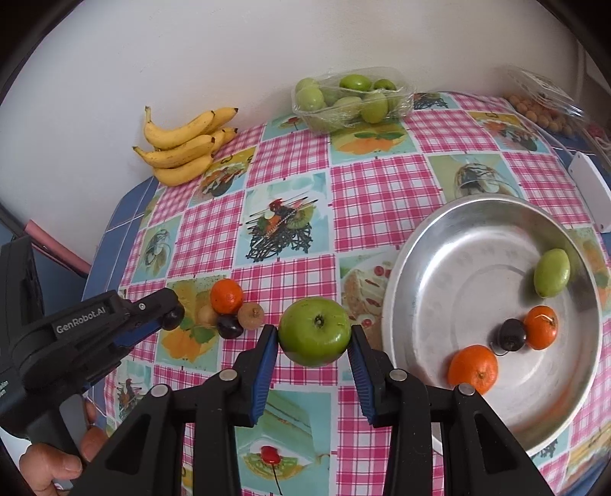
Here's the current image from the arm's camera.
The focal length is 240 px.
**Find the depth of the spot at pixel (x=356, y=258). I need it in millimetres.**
223 millimetres

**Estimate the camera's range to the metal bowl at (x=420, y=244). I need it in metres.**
0.178 metres

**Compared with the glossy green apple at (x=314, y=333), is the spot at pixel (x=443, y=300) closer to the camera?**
no

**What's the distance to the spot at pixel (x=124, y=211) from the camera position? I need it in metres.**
0.498 metres

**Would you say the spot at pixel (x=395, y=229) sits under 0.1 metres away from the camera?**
no

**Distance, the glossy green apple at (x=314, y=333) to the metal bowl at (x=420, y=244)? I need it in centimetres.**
12.9 centimetres

